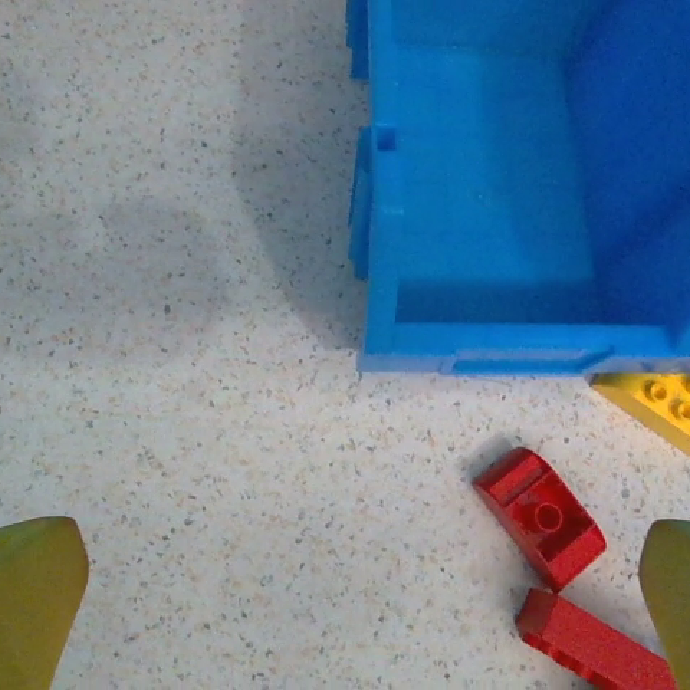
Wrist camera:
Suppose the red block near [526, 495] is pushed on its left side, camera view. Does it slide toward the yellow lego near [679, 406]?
yes

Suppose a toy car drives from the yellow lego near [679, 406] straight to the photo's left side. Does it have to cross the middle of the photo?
yes

